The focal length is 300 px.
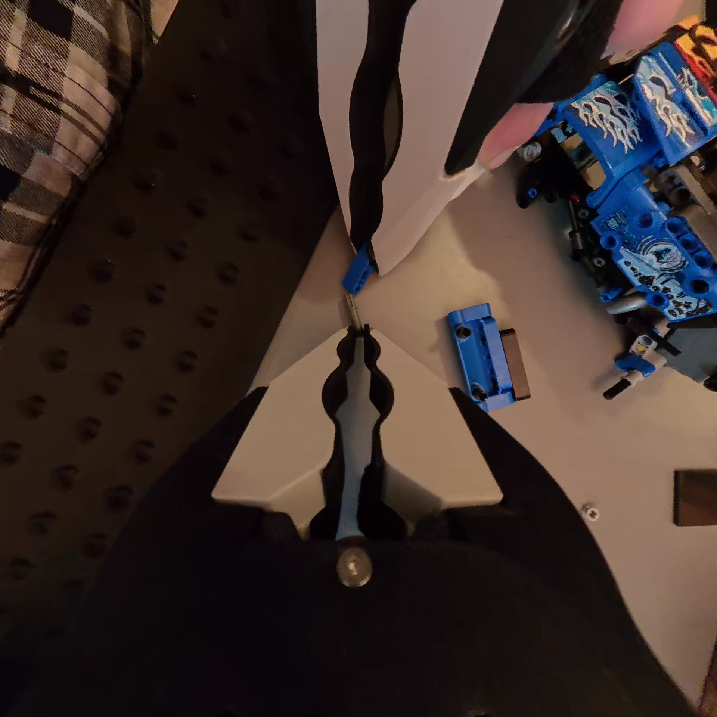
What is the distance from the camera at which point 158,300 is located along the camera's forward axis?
133 mm

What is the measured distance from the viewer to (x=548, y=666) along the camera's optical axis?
4.0cm

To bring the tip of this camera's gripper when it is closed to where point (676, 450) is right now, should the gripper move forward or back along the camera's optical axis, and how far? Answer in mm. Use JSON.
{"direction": "forward", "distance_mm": 27}

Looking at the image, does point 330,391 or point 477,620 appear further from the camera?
point 330,391

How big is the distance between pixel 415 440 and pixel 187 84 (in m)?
0.178

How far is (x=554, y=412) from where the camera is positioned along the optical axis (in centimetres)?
17.3

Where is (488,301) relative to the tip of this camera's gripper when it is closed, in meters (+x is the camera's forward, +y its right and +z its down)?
(0.017, 0.073, -0.017)

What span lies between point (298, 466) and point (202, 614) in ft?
0.098

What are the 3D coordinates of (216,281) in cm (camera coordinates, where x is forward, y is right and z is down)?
(13.6, -6.4, -3.5)

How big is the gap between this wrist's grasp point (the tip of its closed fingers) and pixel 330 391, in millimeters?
62

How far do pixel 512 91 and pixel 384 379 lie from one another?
0.079m

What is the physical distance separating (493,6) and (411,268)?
0.343 ft

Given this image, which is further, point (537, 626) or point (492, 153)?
point (492, 153)

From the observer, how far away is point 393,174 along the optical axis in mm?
101

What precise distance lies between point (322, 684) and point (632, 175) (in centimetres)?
17.7

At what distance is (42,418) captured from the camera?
12.8 cm

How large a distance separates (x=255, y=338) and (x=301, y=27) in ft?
0.473

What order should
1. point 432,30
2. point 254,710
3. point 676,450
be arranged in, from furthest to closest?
point 676,450
point 432,30
point 254,710

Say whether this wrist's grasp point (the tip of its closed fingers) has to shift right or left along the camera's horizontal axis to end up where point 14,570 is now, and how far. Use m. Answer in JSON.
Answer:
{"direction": "left", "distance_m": 0.146}

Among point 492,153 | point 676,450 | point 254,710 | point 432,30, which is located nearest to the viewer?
point 254,710

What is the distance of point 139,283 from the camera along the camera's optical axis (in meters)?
0.132

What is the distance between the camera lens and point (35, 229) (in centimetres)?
11.2

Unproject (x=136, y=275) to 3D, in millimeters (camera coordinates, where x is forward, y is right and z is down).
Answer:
(132, -97, -37)

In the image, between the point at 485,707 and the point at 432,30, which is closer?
the point at 485,707

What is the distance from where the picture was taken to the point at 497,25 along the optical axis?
64 mm

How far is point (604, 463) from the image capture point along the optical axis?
0.575ft

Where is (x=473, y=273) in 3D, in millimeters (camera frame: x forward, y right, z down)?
(168, 64, -47)
